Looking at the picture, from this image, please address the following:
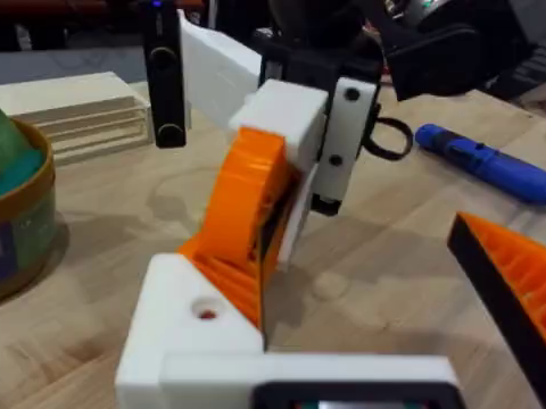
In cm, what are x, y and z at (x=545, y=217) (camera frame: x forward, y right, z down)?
(54.5, 35.2, 1.7)

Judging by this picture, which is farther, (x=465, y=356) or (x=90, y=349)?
(x=465, y=356)

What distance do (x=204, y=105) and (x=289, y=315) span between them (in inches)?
7.26

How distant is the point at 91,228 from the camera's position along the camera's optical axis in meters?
0.39

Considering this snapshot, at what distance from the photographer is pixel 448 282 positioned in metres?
0.42

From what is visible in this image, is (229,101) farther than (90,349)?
No

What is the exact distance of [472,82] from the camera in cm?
27.1

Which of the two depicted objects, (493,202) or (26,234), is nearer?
(26,234)

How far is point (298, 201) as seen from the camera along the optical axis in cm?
21.4

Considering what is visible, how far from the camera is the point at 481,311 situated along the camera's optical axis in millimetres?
392

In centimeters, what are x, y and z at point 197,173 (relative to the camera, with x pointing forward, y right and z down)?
(49.1, -9.0, -3.7)

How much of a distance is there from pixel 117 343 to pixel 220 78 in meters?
0.20

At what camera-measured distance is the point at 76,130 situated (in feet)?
1.53

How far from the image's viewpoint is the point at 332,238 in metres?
0.44

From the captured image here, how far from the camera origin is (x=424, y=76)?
0.893 ft

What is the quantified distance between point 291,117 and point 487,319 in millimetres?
320

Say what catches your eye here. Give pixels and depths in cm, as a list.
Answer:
- holder (69, 100): 46.9 cm

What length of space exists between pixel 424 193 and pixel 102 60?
1335mm
